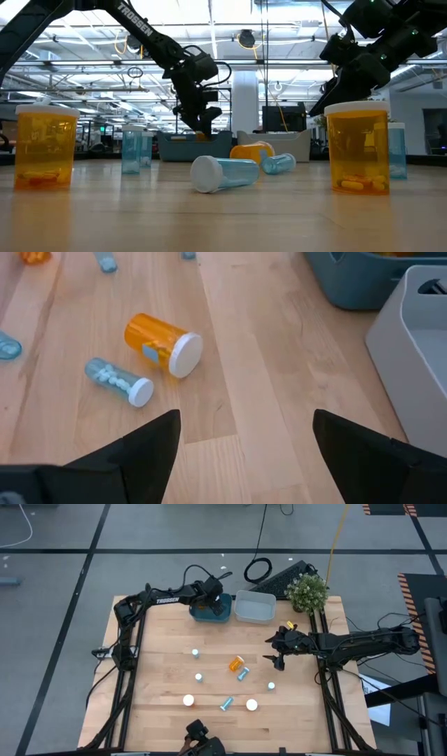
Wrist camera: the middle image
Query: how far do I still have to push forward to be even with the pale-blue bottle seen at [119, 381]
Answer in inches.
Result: around 3.7 in
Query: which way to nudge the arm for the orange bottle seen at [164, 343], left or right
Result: left
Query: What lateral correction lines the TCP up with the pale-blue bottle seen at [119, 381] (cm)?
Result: 10.5 cm left
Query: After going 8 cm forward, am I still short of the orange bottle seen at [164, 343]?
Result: yes
